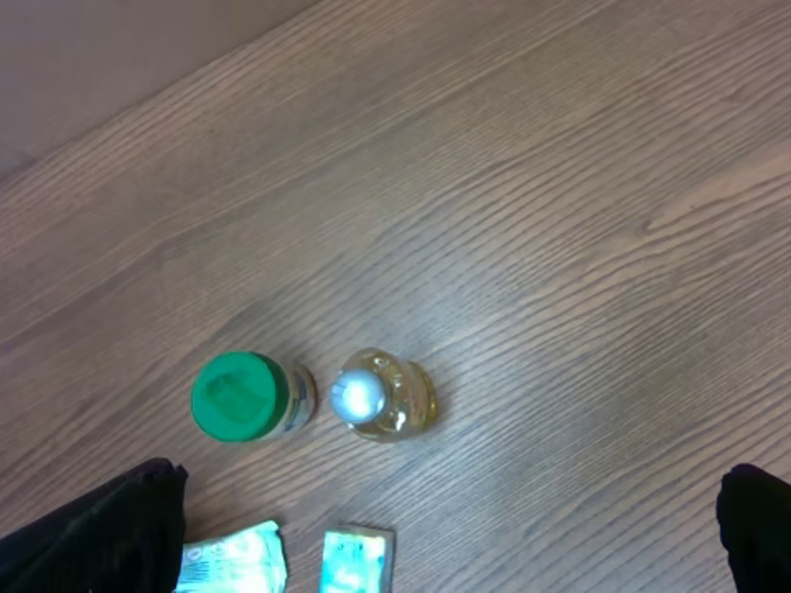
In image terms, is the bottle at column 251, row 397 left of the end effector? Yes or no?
yes
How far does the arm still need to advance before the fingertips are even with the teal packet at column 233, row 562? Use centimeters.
approx. 22.1 centimeters
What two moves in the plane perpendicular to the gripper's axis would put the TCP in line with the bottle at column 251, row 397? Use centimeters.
15.6 centimeters to the left / 15.7 centimeters down
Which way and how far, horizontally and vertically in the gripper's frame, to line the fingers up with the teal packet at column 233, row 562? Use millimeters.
185 millimeters to the left / 296 millimeters down
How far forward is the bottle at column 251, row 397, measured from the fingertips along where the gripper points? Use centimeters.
approx. 24.7 centimeters
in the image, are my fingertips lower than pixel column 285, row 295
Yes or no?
yes
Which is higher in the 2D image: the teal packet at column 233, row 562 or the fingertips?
the fingertips
